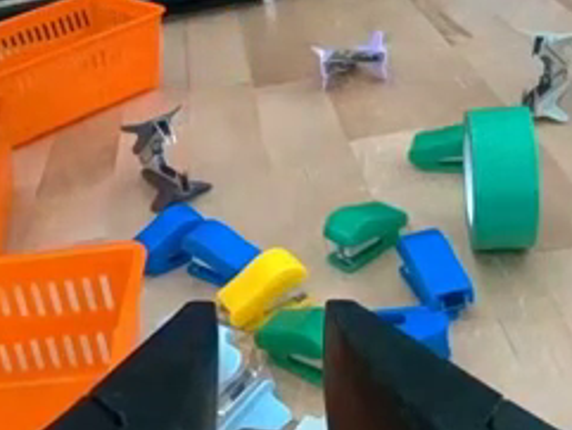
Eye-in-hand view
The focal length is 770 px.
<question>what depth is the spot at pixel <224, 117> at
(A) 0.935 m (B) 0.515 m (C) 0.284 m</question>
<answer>B</answer>
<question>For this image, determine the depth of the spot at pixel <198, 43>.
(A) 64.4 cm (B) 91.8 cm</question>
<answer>A</answer>
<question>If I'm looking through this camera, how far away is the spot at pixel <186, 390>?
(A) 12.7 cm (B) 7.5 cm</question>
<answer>B</answer>
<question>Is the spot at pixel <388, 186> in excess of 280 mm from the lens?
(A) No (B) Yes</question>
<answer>B</answer>
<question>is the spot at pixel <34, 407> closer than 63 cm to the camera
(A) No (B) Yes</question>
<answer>B</answer>
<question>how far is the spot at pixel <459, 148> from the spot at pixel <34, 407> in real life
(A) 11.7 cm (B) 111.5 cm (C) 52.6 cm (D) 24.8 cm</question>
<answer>D</answer>
